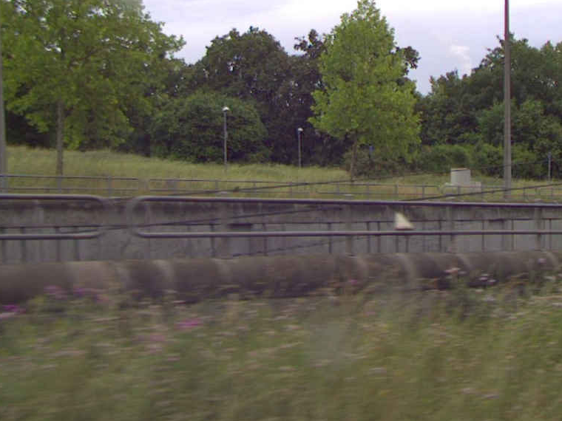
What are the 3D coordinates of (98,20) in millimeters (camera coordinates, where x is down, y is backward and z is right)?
(-7182, -28231, -7157)

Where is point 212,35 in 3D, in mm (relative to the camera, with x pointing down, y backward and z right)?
(-15035, -64574, -6140)

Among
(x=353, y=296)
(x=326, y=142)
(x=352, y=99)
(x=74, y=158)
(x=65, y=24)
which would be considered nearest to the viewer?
(x=353, y=296)

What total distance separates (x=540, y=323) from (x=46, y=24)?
32.1m

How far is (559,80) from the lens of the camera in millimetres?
70976

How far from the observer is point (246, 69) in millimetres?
60872

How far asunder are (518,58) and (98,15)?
50285 mm

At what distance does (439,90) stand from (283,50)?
20.3 meters

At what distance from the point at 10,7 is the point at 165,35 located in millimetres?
7034

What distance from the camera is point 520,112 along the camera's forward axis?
2601 inches

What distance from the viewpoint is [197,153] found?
5100cm

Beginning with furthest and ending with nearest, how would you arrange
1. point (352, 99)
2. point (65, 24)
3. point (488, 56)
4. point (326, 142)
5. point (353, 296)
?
point (488, 56), point (326, 142), point (352, 99), point (65, 24), point (353, 296)

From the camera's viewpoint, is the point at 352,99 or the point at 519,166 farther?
the point at 519,166

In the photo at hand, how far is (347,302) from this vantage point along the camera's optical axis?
17.1ft

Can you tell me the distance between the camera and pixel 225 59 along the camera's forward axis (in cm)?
6458

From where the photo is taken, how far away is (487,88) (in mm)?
70870

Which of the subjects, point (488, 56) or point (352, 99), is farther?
point (488, 56)

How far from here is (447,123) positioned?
72023 mm

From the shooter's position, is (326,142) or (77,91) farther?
(326,142)

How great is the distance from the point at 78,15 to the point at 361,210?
14146 millimetres

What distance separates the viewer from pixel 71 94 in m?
27.6

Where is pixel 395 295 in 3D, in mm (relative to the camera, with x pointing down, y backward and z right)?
(611, -5558, 870)

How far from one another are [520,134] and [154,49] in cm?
4469
